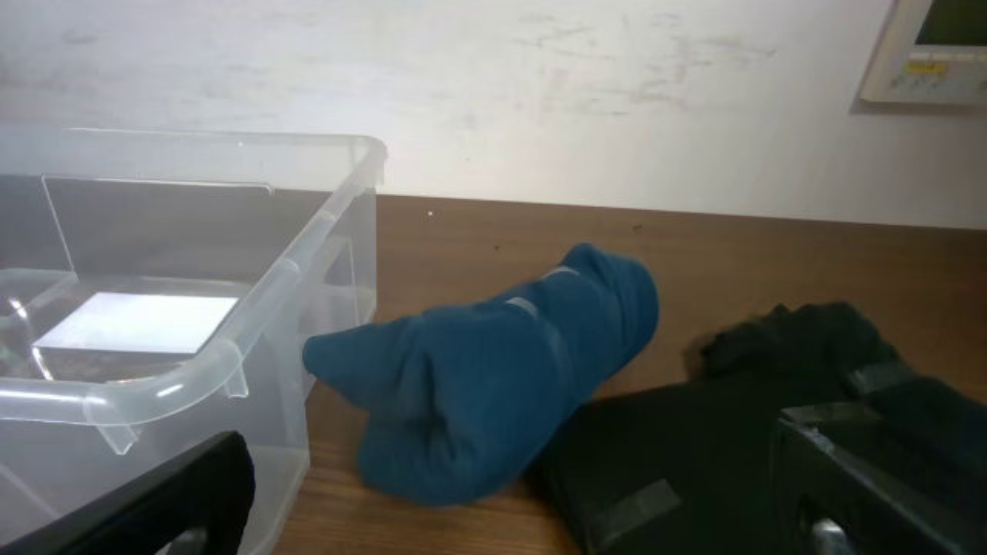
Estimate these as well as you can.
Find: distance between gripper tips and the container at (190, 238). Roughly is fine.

43 centimeters

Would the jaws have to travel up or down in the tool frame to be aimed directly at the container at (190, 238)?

down

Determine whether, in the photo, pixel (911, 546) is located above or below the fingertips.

below

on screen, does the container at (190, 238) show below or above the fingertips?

above

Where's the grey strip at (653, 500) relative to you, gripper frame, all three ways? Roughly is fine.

right by 7 centimeters, down by 11 centimeters, forward by 8 centimeters

